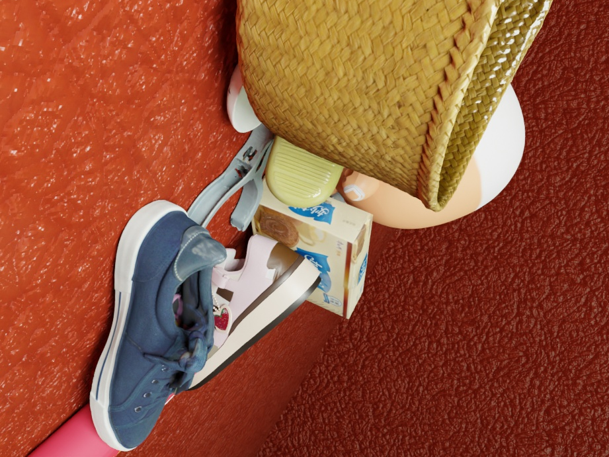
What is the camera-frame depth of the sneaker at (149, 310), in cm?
59.8
